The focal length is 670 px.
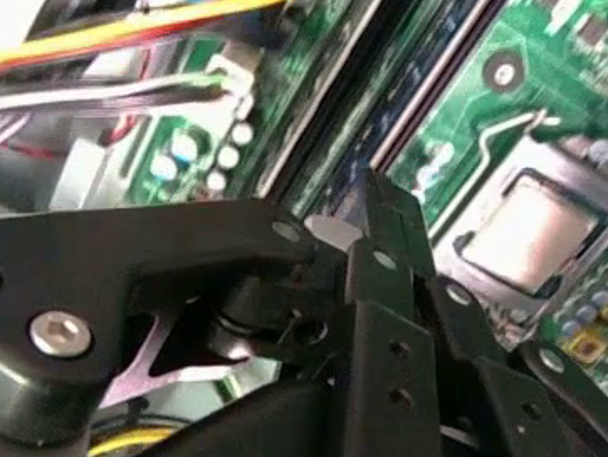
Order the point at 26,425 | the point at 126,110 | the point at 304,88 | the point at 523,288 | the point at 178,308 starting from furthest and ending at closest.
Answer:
1. the point at 523,288
2. the point at 304,88
3. the point at 126,110
4. the point at 178,308
5. the point at 26,425

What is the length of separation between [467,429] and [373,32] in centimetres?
12.1

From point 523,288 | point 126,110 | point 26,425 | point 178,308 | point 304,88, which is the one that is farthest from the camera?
point 523,288

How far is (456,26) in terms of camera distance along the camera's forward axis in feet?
0.595

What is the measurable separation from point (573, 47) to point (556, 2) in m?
0.014

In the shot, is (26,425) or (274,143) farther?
(274,143)

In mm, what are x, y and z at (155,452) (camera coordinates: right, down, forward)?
(-16, 24, 71)

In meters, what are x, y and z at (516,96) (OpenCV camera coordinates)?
(0.062, -0.038, 0.193)

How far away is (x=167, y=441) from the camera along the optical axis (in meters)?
0.073

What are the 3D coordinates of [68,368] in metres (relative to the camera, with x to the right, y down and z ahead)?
(-0.025, 0.015, 0.072)

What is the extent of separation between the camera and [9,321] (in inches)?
2.90

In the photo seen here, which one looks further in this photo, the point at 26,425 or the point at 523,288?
the point at 523,288

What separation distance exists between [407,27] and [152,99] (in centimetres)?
7.4

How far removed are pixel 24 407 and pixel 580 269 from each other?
0.610 feet

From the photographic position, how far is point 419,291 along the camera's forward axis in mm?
132

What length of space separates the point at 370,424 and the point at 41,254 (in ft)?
0.153

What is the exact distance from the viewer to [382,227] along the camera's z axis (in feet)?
0.491

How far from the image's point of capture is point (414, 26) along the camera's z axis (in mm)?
184

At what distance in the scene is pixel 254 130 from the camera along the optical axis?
19.6 centimetres

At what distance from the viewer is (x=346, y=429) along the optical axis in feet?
0.248

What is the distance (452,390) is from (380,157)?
0.108 m

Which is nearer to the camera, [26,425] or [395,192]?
[26,425]

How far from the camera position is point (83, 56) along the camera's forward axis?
146 millimetres
